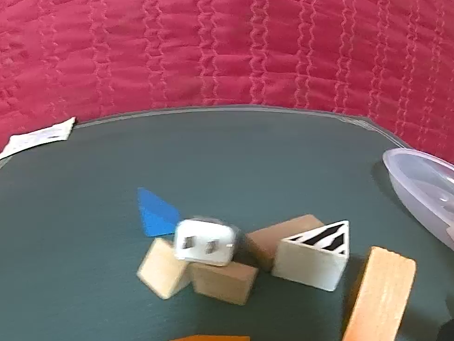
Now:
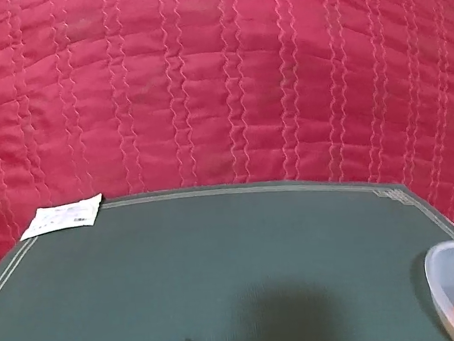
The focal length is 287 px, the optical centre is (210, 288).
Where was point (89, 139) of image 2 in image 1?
[65, 67]
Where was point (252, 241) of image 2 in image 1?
[218, 140]
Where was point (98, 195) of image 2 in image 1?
[71, 118]
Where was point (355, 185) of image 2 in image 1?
[320, 113]
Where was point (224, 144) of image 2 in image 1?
[194, 70]
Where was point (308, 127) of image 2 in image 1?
[276, 58]
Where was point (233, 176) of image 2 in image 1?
[202, 99]
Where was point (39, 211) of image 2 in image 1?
[13, 137]
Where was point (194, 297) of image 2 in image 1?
[163, 174]
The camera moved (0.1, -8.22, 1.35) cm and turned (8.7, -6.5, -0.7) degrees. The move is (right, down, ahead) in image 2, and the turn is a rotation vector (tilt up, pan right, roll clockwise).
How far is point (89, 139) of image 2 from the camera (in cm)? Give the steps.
Match in image 1: (65, 67)
Lens distortion: too large to triangulate
Depth ~ 44.2 cm
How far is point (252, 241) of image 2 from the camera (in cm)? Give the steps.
Match in image 1: (218, 140)
Lens distortion: too large to triangulate
Depth ~ 35.1 cm
